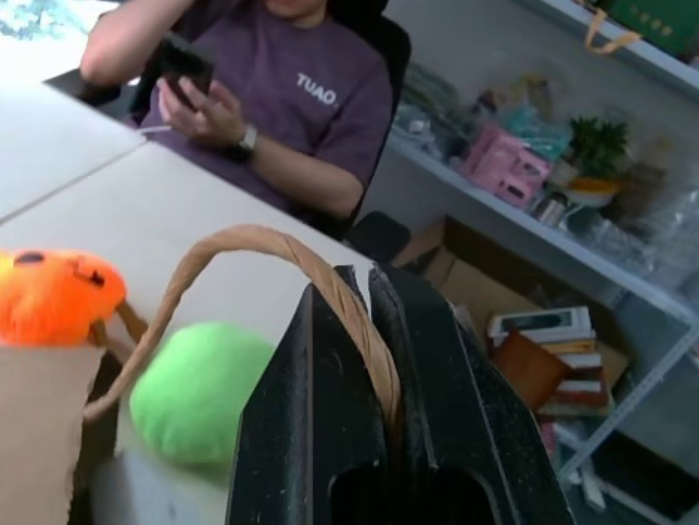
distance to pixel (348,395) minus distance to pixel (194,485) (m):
-0.248
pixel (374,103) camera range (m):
1.081
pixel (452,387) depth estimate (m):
0.067
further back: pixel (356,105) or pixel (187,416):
pixel (356,105)
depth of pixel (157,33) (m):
0.976
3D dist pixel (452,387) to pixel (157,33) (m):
1.054
